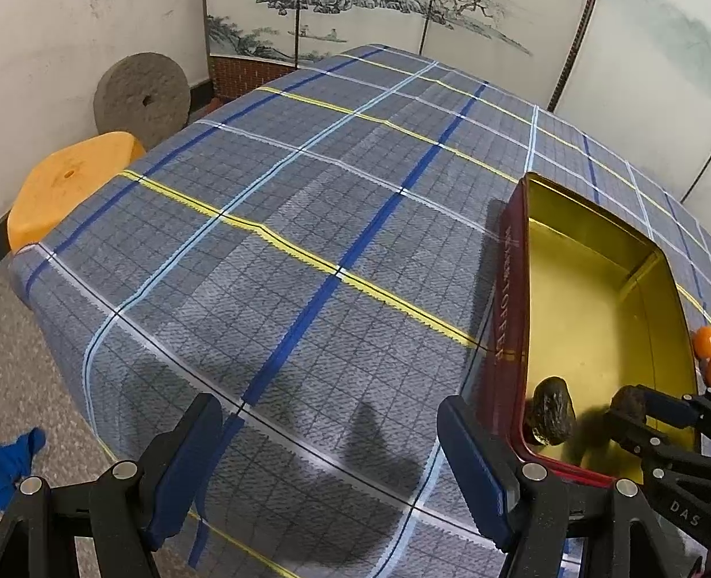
- The spot at (204,122) is how far from the camera?
- 333 mm
- The tin @ (511,318) is how far from the camera?
- 191 mm
- The worktop @ (327,237) is how far from the camera?
- 251 mm
- The spot at (468,430) is how far from the camera?
- 92 mm
